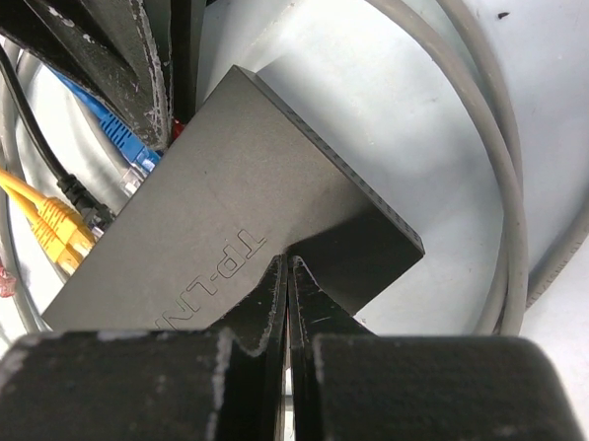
- Find the blue plug. Give the pixel, then the depth in cm.
- x=133, y=158, 17.2 cm
